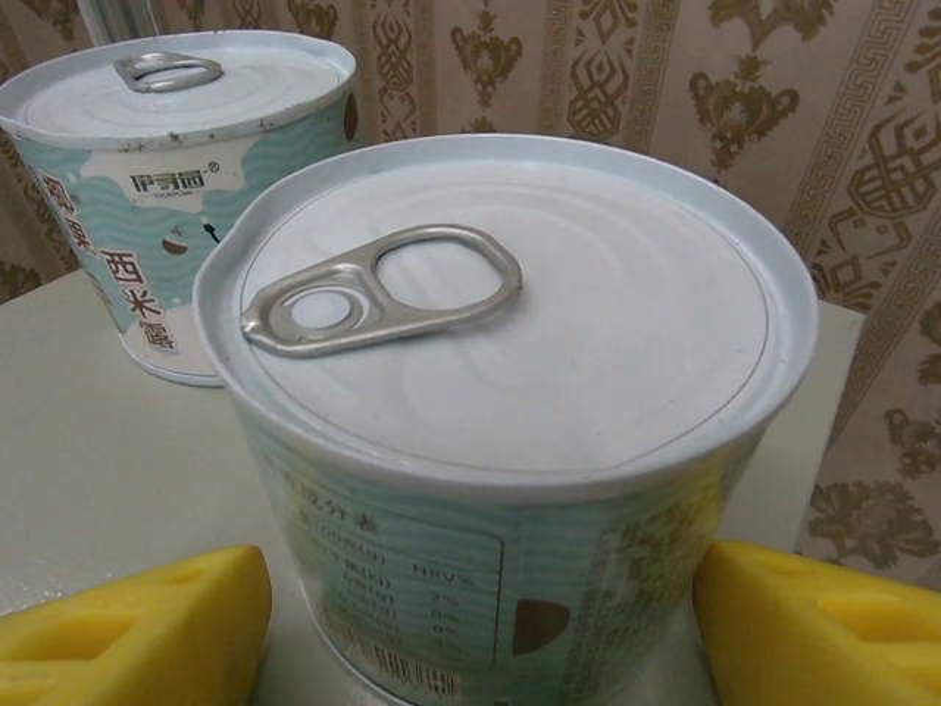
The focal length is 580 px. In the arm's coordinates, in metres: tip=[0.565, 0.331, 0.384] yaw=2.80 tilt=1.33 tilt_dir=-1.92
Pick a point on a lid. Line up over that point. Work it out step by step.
Lid: at (657, 330)
Spot straight below the gripper: (482, 571)
Gap right in the image: about 0.020 m
Gap up in the image: about 0.005 m
Image right, in the arm's axes = (cos(yaw), sin(yaw)) = (cos(2.80), sin(2.80)) = (-0.942, 0.335)
Image up, in the arm's axes = (-sin(yaw), cos(yaw)) = (-0.335, -0.942)
Move = gap right * image right + gap up * image up = 0.020 * (-0.942, 0.335) + 0.005 * (-0.335, -0.942) = (-0.021, 0.002) m
Target = tip + move = (0.565, 0.331) + (-0.021, 0.002) = (0.544, 0.333) m
Distance to move = sqrt((-0.021)^2 + 0.002^2) = 0.021 m
Already lined up (within 0.02 m)? 0.021 >= 0.02, so no
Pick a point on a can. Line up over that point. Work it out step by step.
Can: at (149, 140)
Spot straight below the gripper: (482, 571)
Gap right in the image: about -0.059 m
Gap up in the image: about 0.053 m
Image right, in the arm's axes = (cos(yaw), sin(yaw)) = (cos(2.80), sin(2.80)) = (-0.942, 0.335)
Image up, in the arm's axes = (-sin(yaw), cos(yaw)) = (-0.335, -0.942)
Move = gap right * image right + gap up * image up = -0.059 * (-0.942, 0.335) + 0.053 * (-0.335, -0.942) = (0.038, -0.070) m
Target = tip + move = (0.565, 0.331) + (0.038, -0.070) = (0.603, 0.261) m
Distance to move = sqrt(0.038^2 + (-0.070)^2) = 0.080 m
Already lined up (within 0.02 m)? 0.080 >= 0.02, so no
